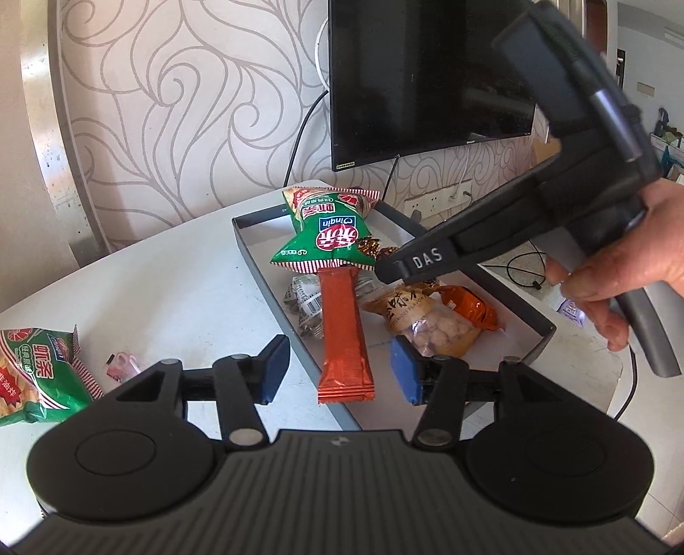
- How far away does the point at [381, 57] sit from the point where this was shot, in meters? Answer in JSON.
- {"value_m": 0.509}
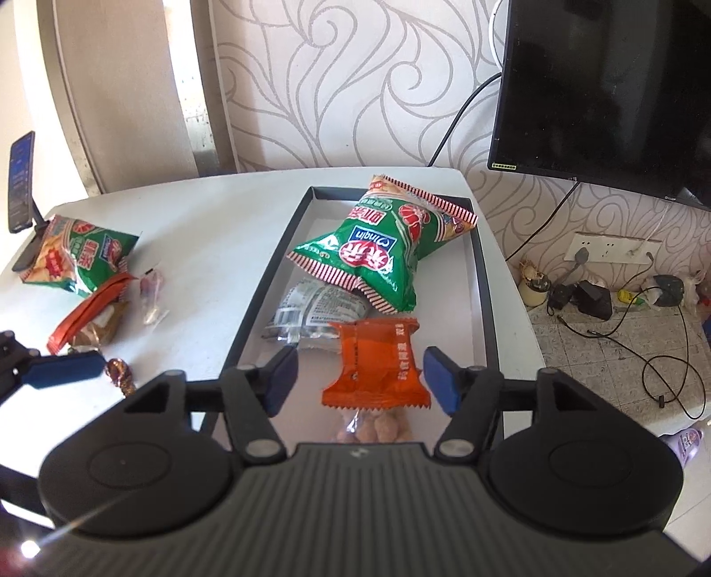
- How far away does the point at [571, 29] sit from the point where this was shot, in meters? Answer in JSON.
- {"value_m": 0.294}
